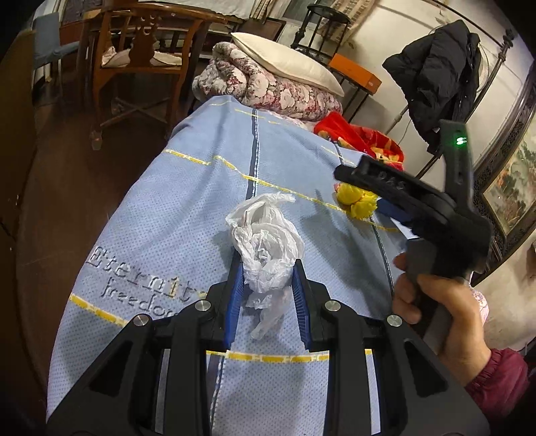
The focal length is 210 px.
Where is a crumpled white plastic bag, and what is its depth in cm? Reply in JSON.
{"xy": [266, 245], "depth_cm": 12.1}
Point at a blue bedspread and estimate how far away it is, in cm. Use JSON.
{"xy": [188, 215], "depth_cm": 15.0}
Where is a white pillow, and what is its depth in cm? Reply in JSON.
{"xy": [285, 64], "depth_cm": 75.5}
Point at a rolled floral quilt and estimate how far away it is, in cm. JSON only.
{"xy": [268, 91], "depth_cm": 74.7}
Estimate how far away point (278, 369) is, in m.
0.103
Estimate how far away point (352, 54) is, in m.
1.264
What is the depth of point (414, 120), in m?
0.732
